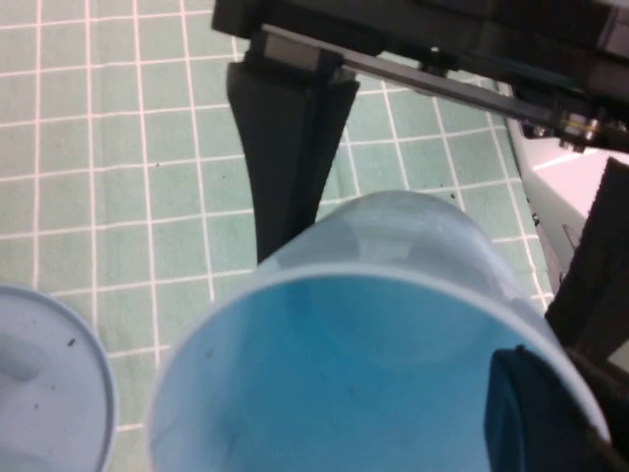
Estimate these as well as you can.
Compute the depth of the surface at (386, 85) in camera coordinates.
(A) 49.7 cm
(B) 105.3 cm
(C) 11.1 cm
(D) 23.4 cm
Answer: A
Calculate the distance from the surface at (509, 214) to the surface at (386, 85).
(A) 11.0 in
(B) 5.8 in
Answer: B
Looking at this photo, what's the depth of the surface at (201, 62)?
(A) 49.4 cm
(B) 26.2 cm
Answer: A
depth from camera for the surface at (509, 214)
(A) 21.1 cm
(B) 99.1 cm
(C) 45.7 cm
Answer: C
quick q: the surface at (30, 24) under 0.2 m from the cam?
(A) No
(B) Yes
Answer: A
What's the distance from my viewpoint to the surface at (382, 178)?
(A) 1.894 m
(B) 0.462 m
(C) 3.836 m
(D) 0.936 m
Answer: B
